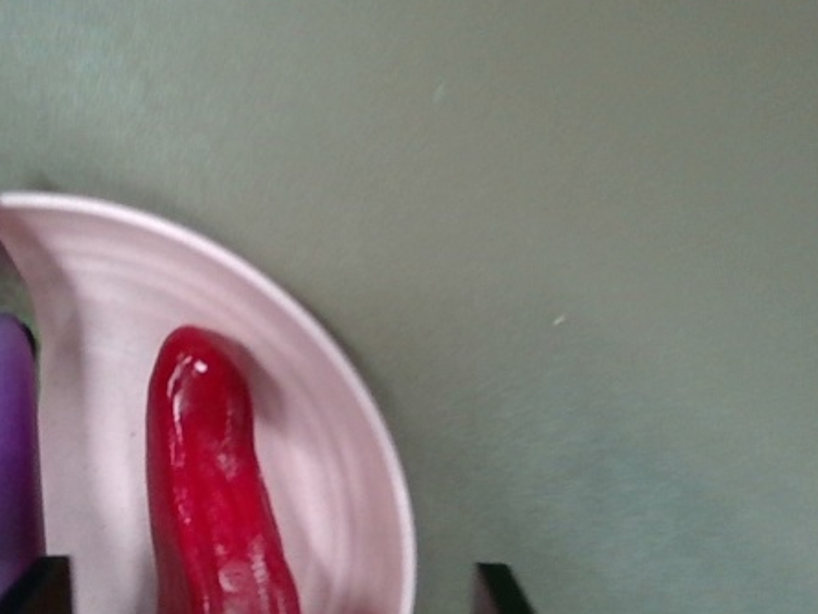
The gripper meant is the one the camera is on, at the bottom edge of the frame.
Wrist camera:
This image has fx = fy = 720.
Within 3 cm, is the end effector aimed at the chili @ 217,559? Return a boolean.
True
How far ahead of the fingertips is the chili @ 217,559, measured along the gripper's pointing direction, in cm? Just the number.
1.2
